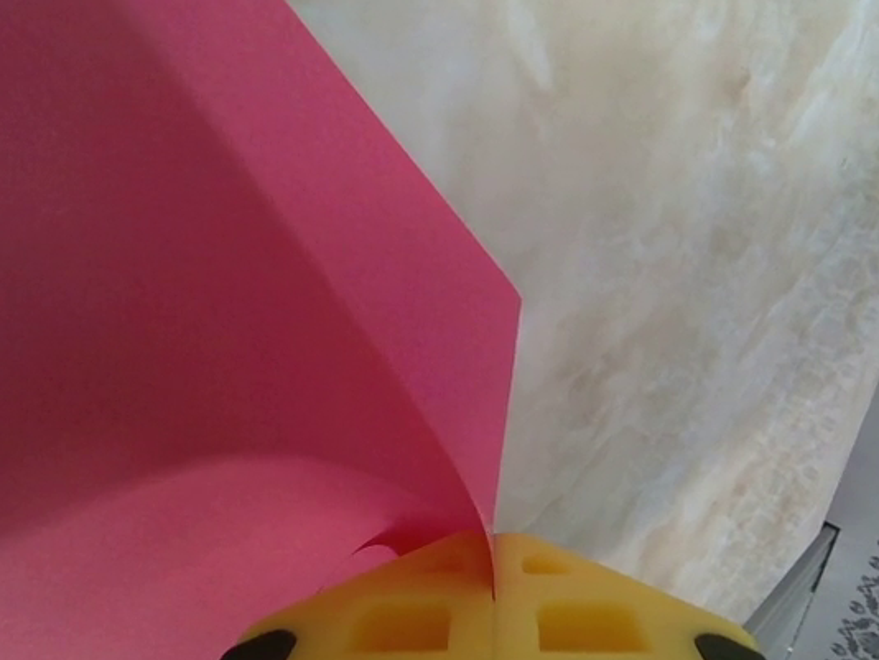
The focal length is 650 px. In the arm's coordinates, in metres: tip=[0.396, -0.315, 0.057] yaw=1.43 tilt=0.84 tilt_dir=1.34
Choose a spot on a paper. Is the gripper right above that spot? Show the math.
Paper: pixel (246, 331)
Going straight down, the gripper lands at: (349, 456)
Gap right in the image ≈ -0.012 m
Gap up in the image ≈ 0.031 m
Image right, in the arm's axes = (cos(yaw), sin(yaw)) = (cos(1.43), sin(1.43)) = (0.140, 0.990)
Image up, in the arm's axes = (-sin(yaw), cos(yaw)) = (-0.990, 0.140)
Move = gap right × image right + gap up × image up = -0.012 × (0.140, 0.990) + 0.031 × (-0.990, 0.140) = (-0.032, -0.008) m
Goal = tip + move = (0.396, -0.315) + (-0.032, -0.008) = (0.364, -0.323) m
Length of the move = √((-0.032)² + (-0.008)²) = 0.033 m
Lined up (within 0.02 m)? 0.033 ≥ 0.02, so no
